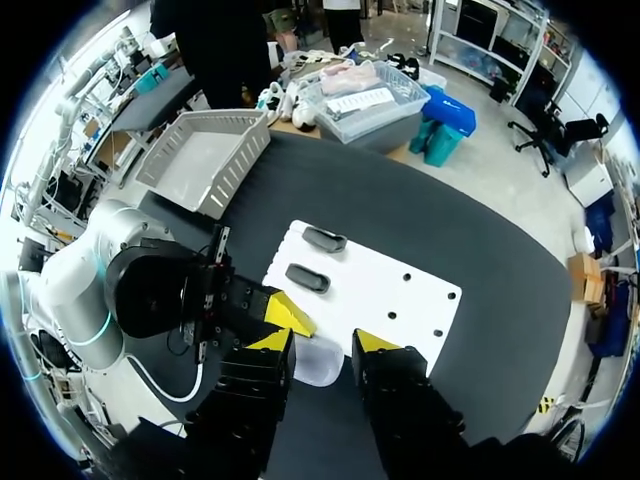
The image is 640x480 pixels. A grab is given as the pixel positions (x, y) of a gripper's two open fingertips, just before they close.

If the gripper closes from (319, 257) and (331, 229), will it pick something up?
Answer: Yes

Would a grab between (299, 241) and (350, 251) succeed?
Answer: Yes

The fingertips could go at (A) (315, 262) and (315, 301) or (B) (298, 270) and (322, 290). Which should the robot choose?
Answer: A

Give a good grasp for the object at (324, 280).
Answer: [[303, 294], [316, 265]]

